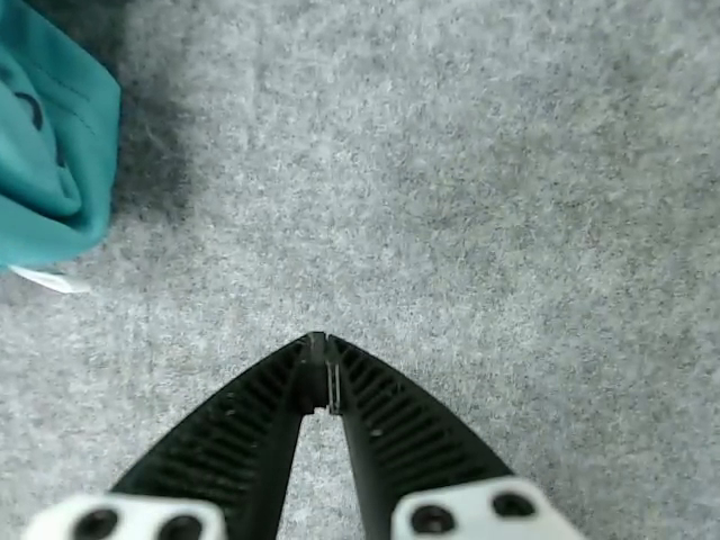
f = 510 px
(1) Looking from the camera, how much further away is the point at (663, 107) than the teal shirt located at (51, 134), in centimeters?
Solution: Around 2.4 cm deeper.
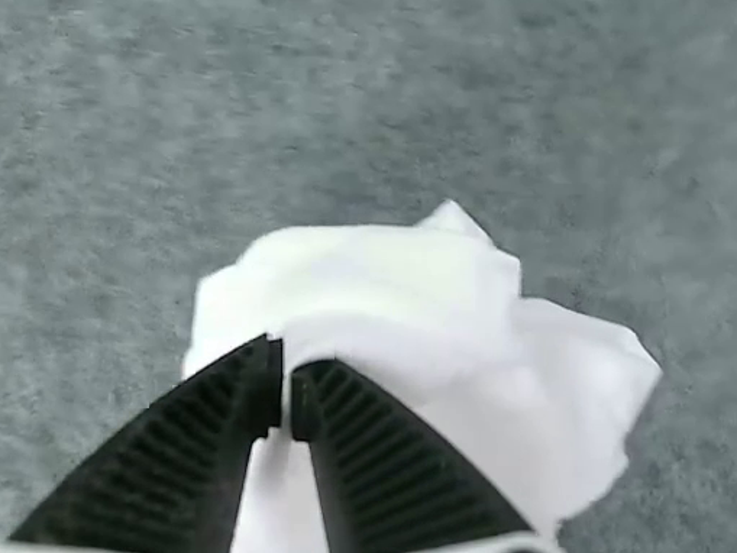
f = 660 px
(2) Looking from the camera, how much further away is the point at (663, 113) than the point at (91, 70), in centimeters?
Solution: Around 3.5 cm deeper.
